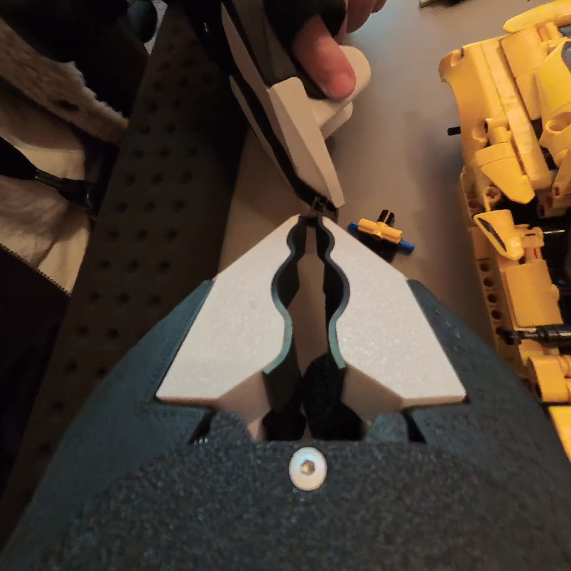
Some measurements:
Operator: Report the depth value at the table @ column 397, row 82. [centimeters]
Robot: 20.0 centimeters.
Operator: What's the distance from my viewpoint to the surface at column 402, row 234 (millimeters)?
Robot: 177 millimeters.
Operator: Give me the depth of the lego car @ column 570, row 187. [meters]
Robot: 0.105 meters.
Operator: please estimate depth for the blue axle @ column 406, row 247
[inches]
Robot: 6.6 inches.
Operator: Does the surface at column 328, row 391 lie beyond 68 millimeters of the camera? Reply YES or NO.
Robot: YES.
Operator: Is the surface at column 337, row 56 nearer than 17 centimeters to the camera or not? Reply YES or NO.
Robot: YES.
